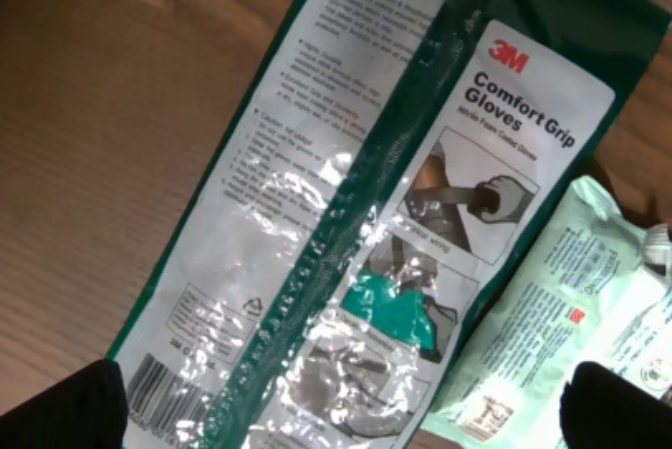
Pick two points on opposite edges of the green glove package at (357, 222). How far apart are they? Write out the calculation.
Actual size ≈ 12.8 cm
Edges: (224, 141), (485, 301)
Size in pixels = √((485 − 224)² + (301 − 141)²) = 306 px
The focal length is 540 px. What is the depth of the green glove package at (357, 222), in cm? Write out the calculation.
Distance from the camera = focal length × actual size ÷ size in pixels = 540 × 12.8 ÷ 306 = 22.6 cm
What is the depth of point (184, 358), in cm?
23.4
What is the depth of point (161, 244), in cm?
24.2
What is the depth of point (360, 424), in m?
0.231
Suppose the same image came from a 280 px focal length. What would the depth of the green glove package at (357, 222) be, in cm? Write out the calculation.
Distance from the camera = focal length × actual size ÷ size in pixels = 280 × 12.8 ÷ 306 = 11.7 cm
